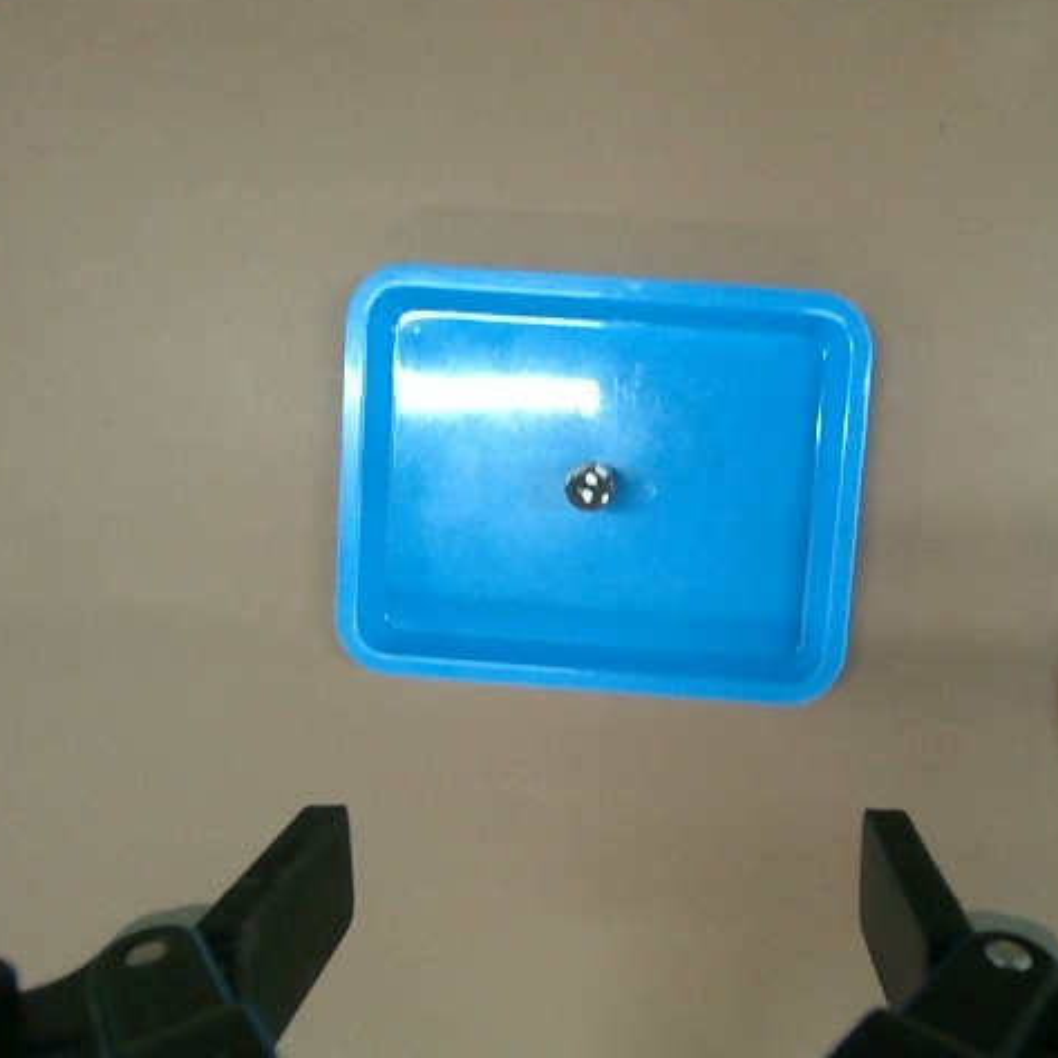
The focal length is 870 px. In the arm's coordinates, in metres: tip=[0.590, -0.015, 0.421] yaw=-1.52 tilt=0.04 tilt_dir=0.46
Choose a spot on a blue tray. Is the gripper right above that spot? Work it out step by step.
Blue tray: at (681, 567)
Spot straight below the gripper: (655, 588)
Error right in the picture ≈ 0.018 m
Error up in the picture ≈ 0.014 m
Picture right, in the arm's axes = (cos(yaw), sin(yaw)) = (cos(-1.52), sin(-1.52)) = (0.051, -0.999)
Picture up, in the arm's axes = (-sin(yaw), cos(yaw)) = (0.999, 0.051)
Move = error right × picture right + error up × picture up = 0.018 × (0.051, -0.999) + 0.014 × (0.999, 0.051) = (0.015, -0.017) m
Target = tip + move = (0.590, -0.015) + (0.015, -0.017) = (0.605, -0.032) m
Distance to move = √(0.015² + (-0.017)²) = 0.023 m
Lined up (within 0.02 m)? 0.023 ≥ 0.02, so no
